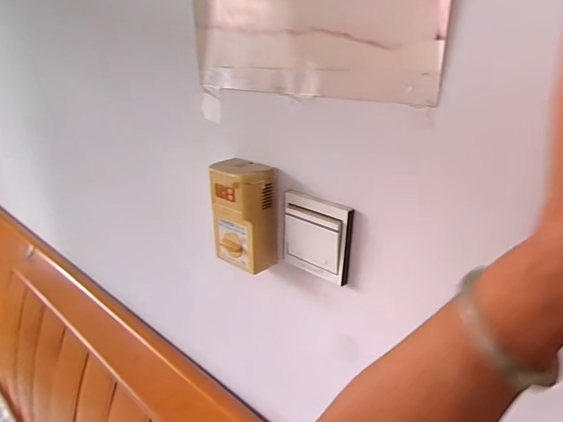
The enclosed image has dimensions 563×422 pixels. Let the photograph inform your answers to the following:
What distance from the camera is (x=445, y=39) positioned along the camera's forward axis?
29.0 centimetres

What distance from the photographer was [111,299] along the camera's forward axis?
86.9 centimetres

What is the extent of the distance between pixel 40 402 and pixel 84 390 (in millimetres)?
342

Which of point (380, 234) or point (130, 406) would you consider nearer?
point (380, 234)

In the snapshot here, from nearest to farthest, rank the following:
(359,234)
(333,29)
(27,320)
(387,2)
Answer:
(387,2), (333,29), (359,234), (27,320)

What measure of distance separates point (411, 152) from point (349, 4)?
138 millimetres

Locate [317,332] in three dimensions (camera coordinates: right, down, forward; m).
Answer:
(0.086, 0.294, 0.922)

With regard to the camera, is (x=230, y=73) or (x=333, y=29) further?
(x=230, y=73)

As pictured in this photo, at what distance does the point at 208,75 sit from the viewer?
1.527 ft

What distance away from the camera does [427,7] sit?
29.1 centimetres

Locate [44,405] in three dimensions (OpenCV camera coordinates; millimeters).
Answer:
(-665, 547, 1078)

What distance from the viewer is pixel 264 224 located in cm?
45.0

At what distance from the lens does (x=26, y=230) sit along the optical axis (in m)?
1.110

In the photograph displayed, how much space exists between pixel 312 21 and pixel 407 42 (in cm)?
9.5

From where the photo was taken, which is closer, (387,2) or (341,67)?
(387,2)

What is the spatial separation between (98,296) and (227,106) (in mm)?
597

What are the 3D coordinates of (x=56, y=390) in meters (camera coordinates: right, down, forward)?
(-0.592, 0.474, 1.011)

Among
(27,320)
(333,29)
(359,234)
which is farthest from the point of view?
(27,320)

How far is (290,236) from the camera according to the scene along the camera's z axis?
1.441 feet

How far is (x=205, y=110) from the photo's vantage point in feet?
1.616

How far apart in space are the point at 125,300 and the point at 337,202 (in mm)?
985

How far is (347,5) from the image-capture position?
1.089 ft

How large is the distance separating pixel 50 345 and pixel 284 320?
0.633m
